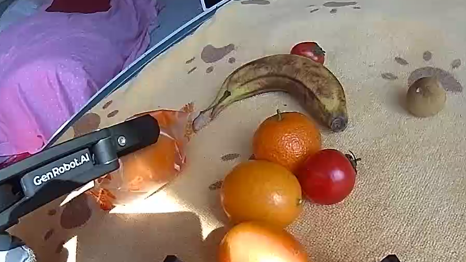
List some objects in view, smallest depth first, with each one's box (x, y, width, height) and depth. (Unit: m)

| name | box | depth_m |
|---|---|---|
| orange fruit | [220, 160, 82, 67] | 0.154 |
| red tomato | [297, 149, 61, 56] | 0.161 |
| orange fruit | [253, 111, 68, 60] | 0.176 |
| brown round fruit | [406, 76, 40, 42] | 0.184 |
| ripe banana | [193, 54, 155, 78] | 0.208 |
| red tomato | [290, 41, 35, 23] | 0.249 |

